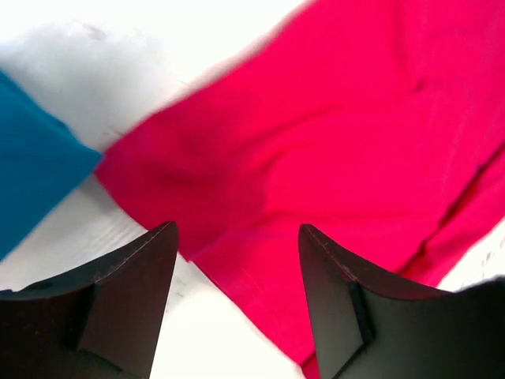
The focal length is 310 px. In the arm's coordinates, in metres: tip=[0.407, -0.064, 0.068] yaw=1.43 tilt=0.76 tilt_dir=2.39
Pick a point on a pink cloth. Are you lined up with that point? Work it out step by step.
Pink cloth: at (358, 129)
Spot straight below the gripper: (207, 205)
Gap right in the picture ~ 0.110 m
Gap up in the picture ~ 0.042 m
Picture right, in the arm's axes = (cos(yaw), sin(yaw)) = (cos(1.43), sin(1.43)) = (0.140, 0.990)
Picture up, in the arm's axes = (-sin(yaw), cos(yaw)) = (-0.990, 0.140)
Move = gap right * picture right + gap up * picture up = 0.110 * (0.140, 0.990) + 0.042 * (-0.990, 0.140) = (-0.026, 0.115) m
Target = tip + move = (0.407, -0.064) + (-0.026, 0.115) = (0.381, 0.051) m
Distance to move = sqrt((-0.026)**2 + 0.115**2) = 0.118 m
Lined up (within 0.02 m)? 0.118 >= 0.02, so no
